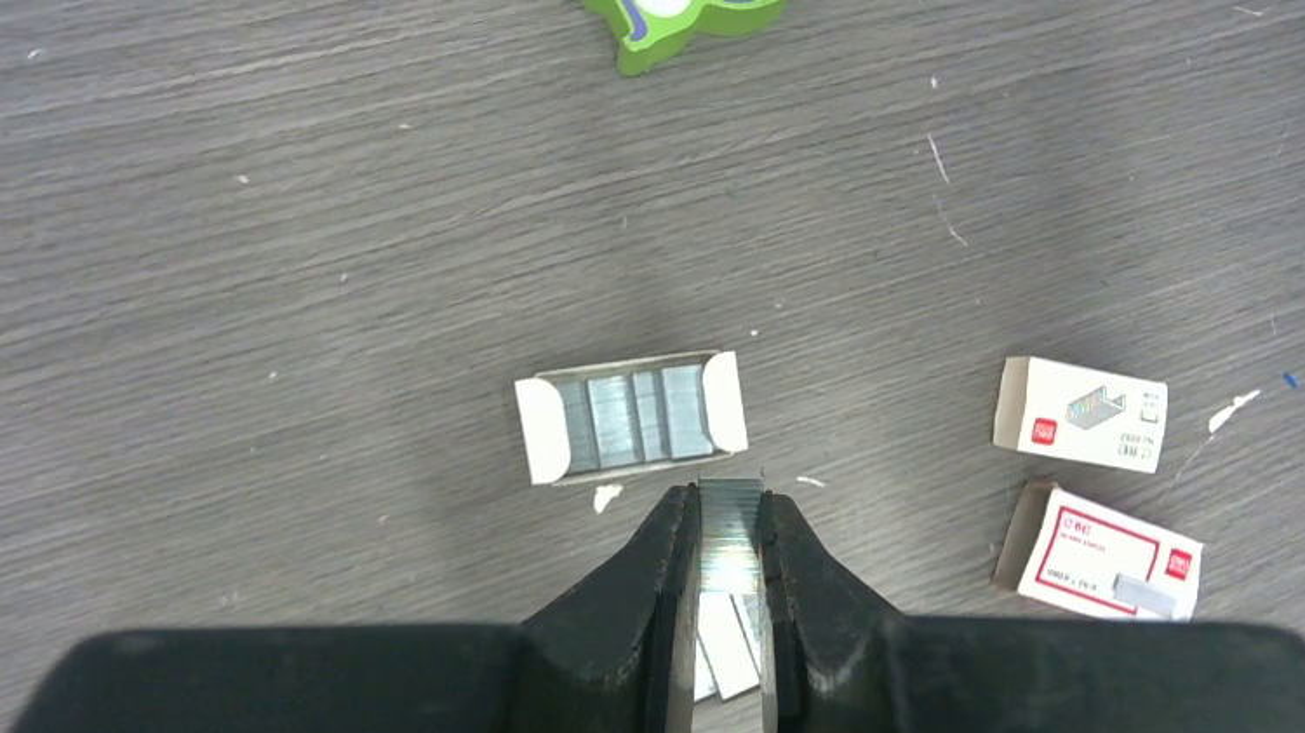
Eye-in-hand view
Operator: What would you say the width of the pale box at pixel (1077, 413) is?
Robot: From the image, the width of the pale box at pixel (1077, 413) is estimated at 1.2 inches.
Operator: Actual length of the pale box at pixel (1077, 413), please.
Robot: Taking its longest dimension, the pale box at pixel (1077, 413) measures about 2.3 inches.
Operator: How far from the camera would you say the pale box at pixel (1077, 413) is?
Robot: The camera is separated from the pale box at pixel (1077, 413) by 9.7 inches.
